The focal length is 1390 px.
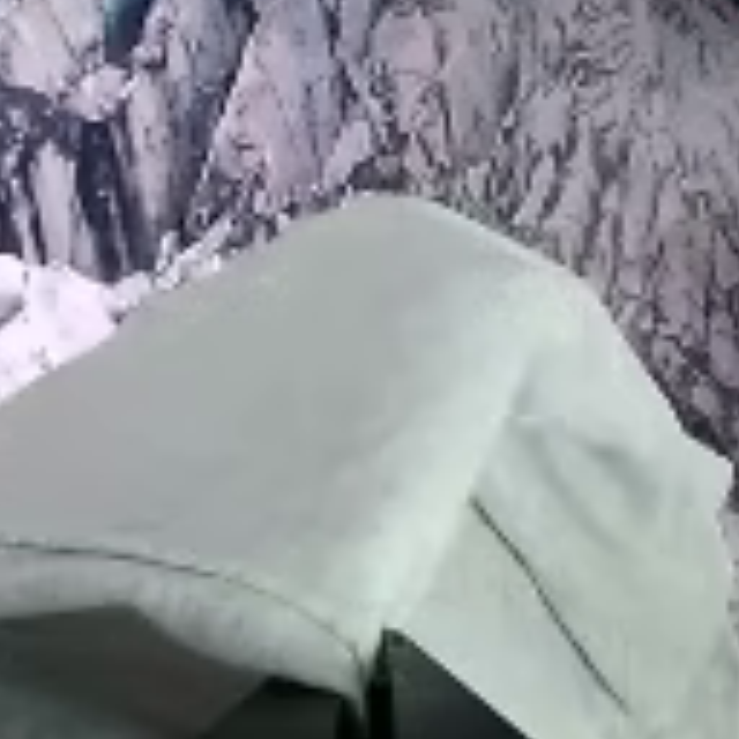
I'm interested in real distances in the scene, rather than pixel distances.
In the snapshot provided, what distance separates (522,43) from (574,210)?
71 mm

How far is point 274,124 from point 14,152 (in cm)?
10.2

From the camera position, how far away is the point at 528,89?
54.9 centimetres

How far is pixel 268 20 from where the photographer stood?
1.421ft

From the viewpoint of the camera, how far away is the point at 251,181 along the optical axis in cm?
42.2

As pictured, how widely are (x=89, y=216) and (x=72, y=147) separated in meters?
0.019

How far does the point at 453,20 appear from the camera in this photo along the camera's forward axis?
0.512 metres

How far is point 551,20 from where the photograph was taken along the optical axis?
56.6 cm

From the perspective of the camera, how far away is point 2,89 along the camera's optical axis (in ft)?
1.156

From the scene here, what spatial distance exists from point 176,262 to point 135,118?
4.1cm

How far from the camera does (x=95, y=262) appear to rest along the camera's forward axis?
373mm

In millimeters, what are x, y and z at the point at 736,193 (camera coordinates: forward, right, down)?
(697, 182, -87)

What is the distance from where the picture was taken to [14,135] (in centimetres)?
35.4

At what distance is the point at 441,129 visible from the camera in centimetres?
50.2

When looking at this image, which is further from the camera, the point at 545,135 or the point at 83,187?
the point at 545,135

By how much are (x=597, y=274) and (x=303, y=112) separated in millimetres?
189

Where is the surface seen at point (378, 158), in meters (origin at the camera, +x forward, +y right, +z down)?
(0.472, 0.003, -0.071)

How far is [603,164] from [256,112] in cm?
21.4

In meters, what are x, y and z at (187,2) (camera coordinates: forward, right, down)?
(0.406, -0.053, -0.106)
